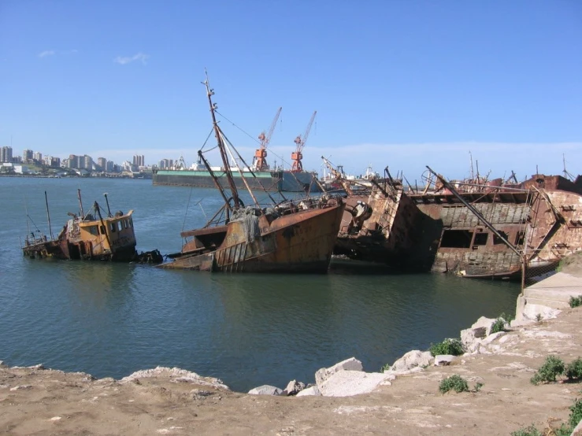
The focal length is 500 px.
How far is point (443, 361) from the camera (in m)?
10.13
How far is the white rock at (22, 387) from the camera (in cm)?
870.3
